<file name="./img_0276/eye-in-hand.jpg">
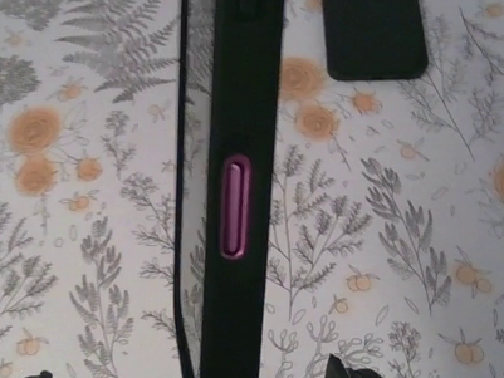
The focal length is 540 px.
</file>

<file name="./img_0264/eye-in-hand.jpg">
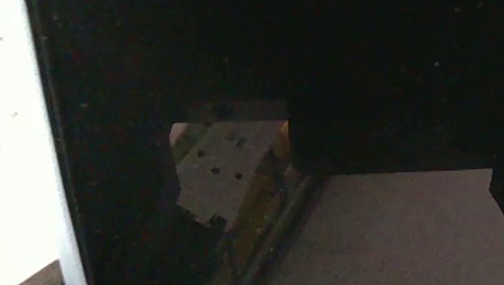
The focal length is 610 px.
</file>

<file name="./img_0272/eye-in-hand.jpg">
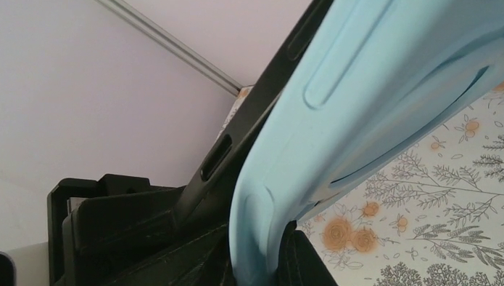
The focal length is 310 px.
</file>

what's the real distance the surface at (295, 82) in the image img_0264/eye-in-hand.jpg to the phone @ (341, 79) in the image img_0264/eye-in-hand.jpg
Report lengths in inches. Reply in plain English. The estimated distance from the phone @ (341, 79) in the image img_0264/eye-in-hand.jpg to the surface at (295, 82) in the image img_0264/eye-in-hand.jpg is 0.2 inches.
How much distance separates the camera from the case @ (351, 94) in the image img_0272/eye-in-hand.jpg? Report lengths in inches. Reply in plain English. The depth of the case @ (351, 94) in the image img_0272/eye-in-hand.jpg is 2.1 inches.
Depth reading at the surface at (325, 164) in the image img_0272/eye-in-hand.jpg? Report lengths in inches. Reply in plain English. The camera is separated from the surface at (325, 164) in the image img_0272/eye-in-hand.jpg by 2.4 inches.
